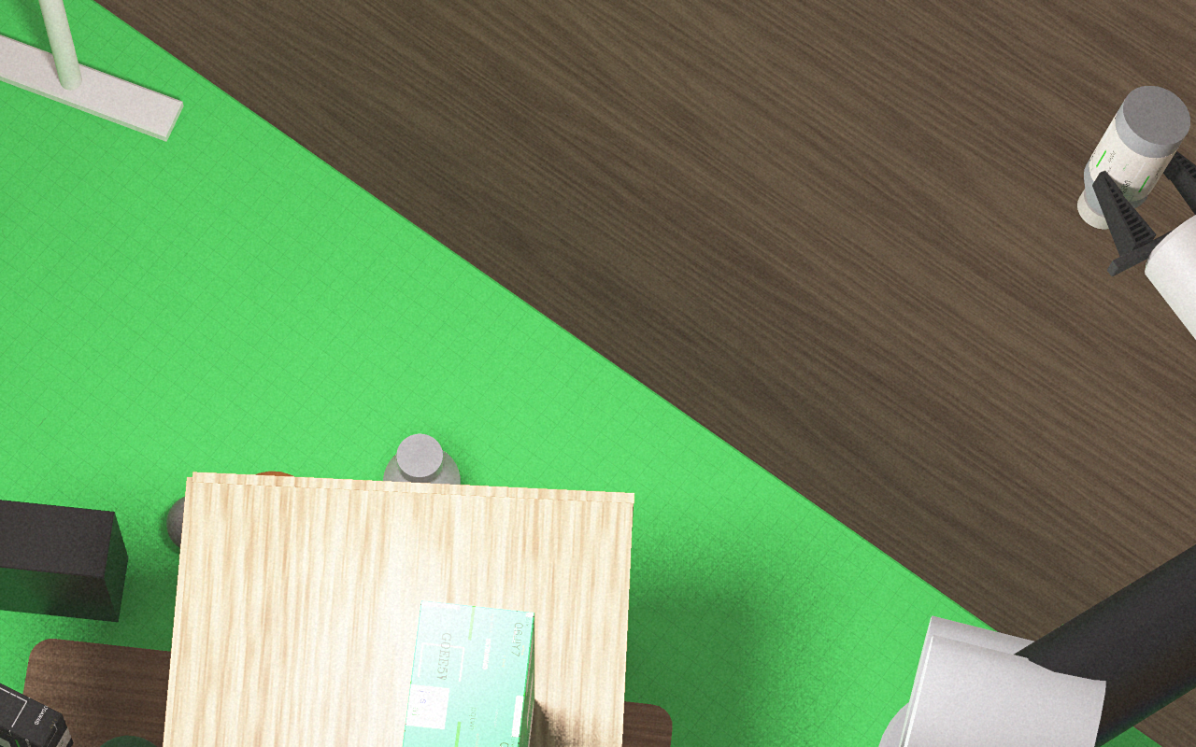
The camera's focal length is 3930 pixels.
How far into the scene is point column 88, row 511, counting from the camera?
A. 3.82 m B. 5.62 m C. 2.60 m

C

How much distance separates the camera from the bottle located at column 1135, row 148?
A. 1.12 m B. 5.29 m C. 0.51 m D. 2.43 m

D

Between point column 535, row 123 and point column 423, row 533, which is further from where the shot was taken?
A. point column 423, row 533 B. point column 535, row 123

B

Which is the more faraway one, point column 1156, row 77 or point column 349, row 673?
A. point column 349, row 673 B. point column 1156, row 77

B

How far away from the viewer does point column 1184, row 700 sit?
A. 10.88 m B. 1.93 m C. 6.12 m D. 3.44 m

D

